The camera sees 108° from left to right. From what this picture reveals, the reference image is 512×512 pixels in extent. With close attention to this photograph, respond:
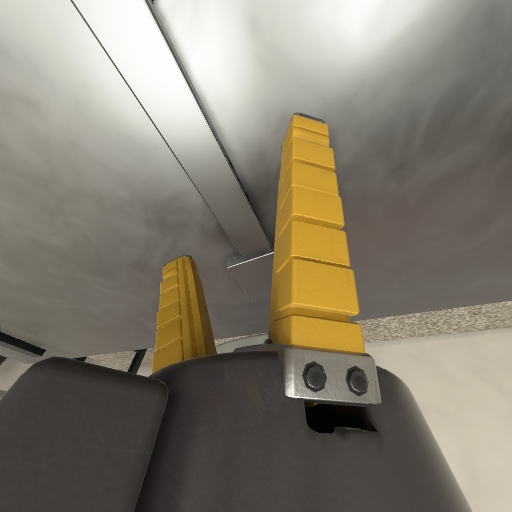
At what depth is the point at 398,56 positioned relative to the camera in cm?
10.8

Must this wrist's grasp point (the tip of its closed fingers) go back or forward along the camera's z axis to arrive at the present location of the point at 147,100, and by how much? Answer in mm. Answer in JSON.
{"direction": "back", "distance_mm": 26}

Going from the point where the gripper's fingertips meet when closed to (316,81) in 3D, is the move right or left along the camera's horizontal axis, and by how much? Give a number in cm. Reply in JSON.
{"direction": "right", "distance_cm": 3.2}

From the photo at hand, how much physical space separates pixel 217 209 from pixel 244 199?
26mm

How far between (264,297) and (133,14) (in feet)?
0.781

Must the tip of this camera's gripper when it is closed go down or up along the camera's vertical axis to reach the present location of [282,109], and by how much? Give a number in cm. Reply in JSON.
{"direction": "up", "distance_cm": 8.8}

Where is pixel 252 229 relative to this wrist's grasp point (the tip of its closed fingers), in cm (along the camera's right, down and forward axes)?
(-1.0, -1.4, 3.6)

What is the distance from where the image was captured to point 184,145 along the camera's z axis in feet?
0.429

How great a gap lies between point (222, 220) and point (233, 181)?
38mm

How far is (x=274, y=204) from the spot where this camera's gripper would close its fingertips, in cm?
4.8

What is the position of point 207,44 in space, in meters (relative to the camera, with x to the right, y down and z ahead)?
(-0.028, -0.121, 0.106)

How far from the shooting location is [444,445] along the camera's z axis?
60.69 inches

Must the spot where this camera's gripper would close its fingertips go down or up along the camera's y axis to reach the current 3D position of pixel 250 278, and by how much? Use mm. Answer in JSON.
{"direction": "down", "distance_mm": 37}

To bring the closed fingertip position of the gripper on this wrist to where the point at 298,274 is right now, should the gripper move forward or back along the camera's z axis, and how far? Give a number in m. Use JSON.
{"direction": "back", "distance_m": 0.097}

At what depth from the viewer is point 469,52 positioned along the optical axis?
0.350 feet

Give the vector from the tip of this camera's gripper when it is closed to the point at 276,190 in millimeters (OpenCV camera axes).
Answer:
(12, -46, 21)

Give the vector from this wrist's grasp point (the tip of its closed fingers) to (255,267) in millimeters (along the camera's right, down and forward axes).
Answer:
(-7, 23, 61)

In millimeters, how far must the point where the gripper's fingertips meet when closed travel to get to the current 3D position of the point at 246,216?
39

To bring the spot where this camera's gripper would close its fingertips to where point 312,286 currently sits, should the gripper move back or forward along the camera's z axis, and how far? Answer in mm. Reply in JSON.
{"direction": "back", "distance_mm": 98}

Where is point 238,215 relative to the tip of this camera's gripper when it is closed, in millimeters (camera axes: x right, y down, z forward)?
(-22, -26, 26)
